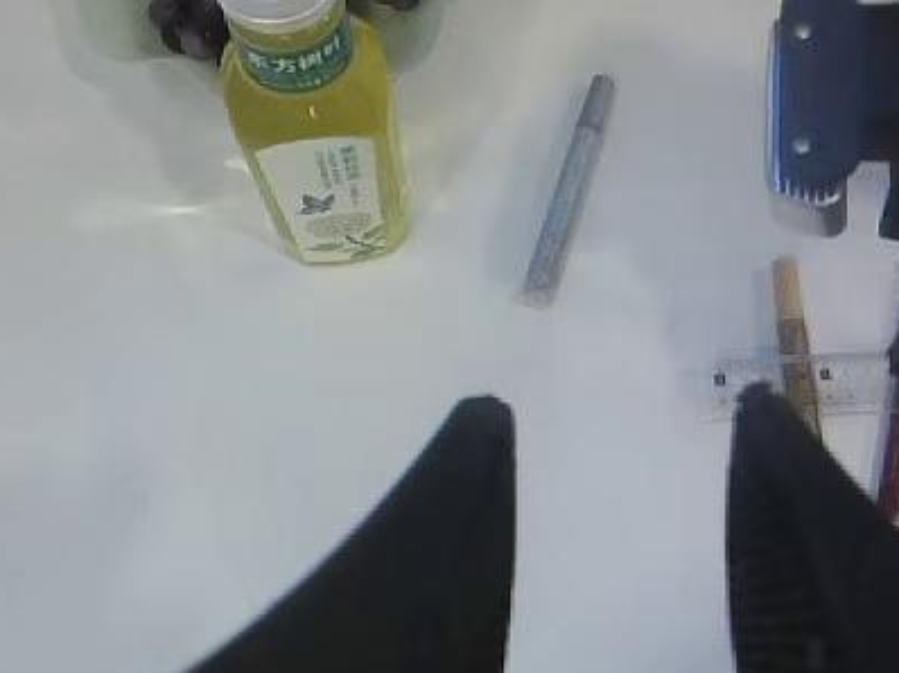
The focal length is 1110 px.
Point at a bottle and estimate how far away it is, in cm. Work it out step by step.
Location: (303, 68)
Opposite edges: (223, 94), (387, 71)
Apparent size = √((387 − 223)² + (94 − 71)²) = 166 px
True size ≈ 6.0 cm
Depth = focal length × true size ÷ apparent size = 1110 × 6.0 ÷ 166 = 40.1 cm
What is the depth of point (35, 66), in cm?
56.0
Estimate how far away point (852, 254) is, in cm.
55.6
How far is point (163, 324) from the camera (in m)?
0.51
